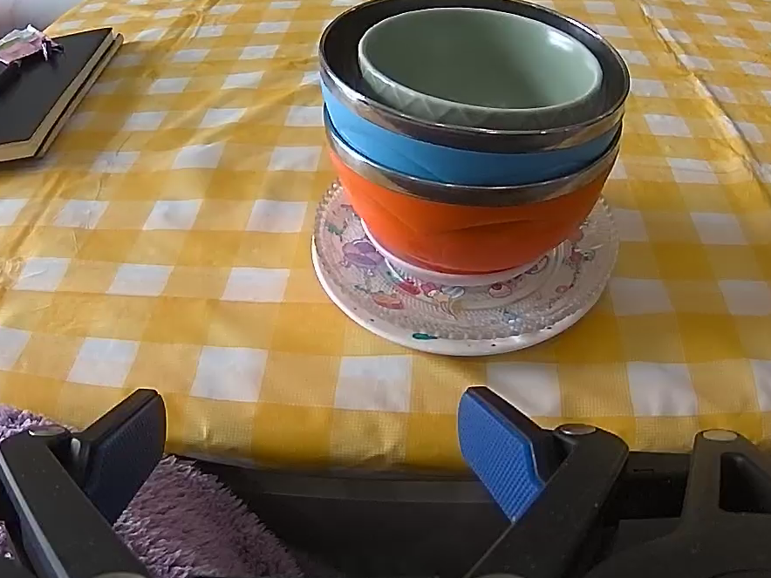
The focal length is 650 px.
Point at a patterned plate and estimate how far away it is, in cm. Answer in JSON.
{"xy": [466, 308], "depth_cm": 28.0}
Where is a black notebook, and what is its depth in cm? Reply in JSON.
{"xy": [8, 103], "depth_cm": 47.9}
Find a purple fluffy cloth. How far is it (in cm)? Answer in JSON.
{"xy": [187, 527], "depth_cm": 22.2}
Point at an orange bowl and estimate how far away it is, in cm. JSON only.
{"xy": [448, 229], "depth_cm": 24.4}
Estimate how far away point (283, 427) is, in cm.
26.1
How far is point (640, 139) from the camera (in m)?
0.391
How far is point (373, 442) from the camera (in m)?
0.253
